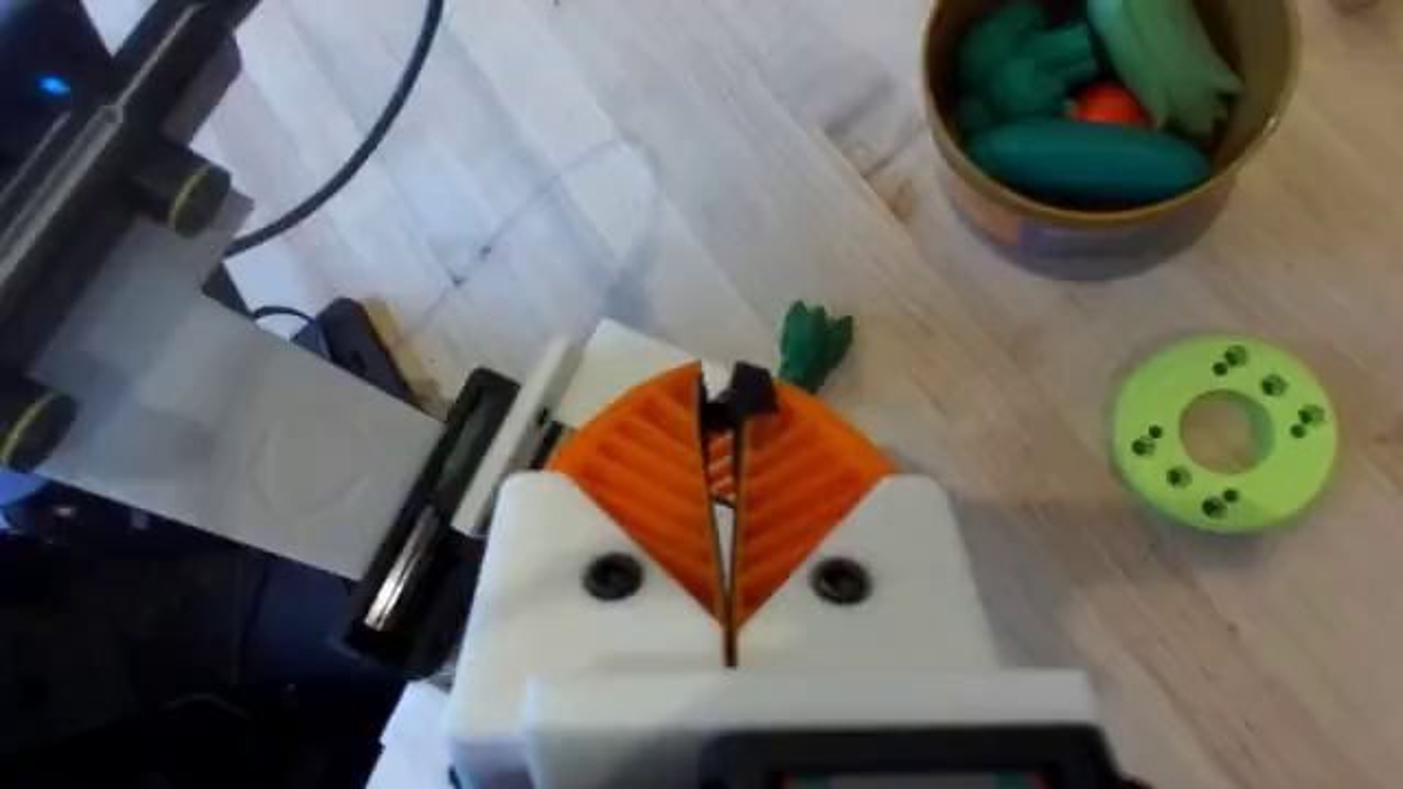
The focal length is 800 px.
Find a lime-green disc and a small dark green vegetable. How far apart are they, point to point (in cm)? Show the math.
Lime-green disc: at (1222, 430), depth ≈ 37.5 cm
Small dark green vegetable: at (816, 336), depth ≈ 41.9 cm
Difference in the image plane ≈ 19.0 cm
Depth difference = 41.9 - 37.5 = 4.4 cm
Total distance = sqrt(difference in the image plane^2 + depth difference^2) = sqrt(19.0^2 + 4.4^2) = 19.5 cm
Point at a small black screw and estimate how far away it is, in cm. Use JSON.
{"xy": [737, 395], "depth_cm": 17.9}
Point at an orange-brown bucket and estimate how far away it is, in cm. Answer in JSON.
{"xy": [1053, 220], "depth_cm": 32.6}
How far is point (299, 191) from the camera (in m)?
0.56
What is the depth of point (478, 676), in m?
0.12
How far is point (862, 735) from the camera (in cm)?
10.3
